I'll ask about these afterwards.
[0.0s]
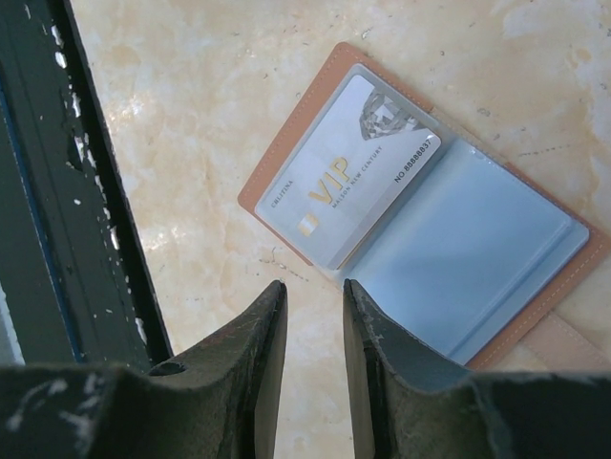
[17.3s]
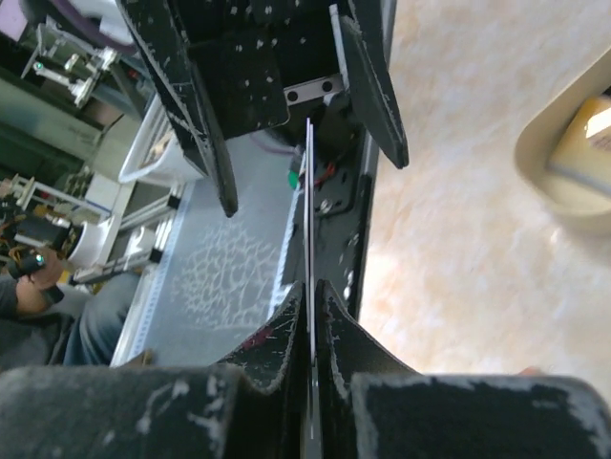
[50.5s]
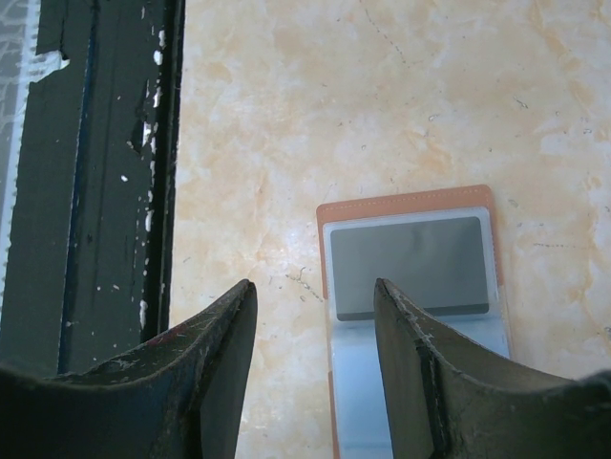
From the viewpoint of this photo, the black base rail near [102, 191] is 12.1 in away.
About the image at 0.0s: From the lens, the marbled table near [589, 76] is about 6.8 in away.
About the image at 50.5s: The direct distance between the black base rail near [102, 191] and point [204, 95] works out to 4.0 in.
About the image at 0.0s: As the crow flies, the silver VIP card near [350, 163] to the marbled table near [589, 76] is 4.4 in.
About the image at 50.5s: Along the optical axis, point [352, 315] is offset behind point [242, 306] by 4.6 in.
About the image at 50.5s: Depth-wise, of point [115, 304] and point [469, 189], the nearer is point [469, 189].
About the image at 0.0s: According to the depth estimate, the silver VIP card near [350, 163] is 8.1 in from the camera.
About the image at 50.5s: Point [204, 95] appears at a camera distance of 11.9 in.
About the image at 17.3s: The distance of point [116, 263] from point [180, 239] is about 9.3 in.
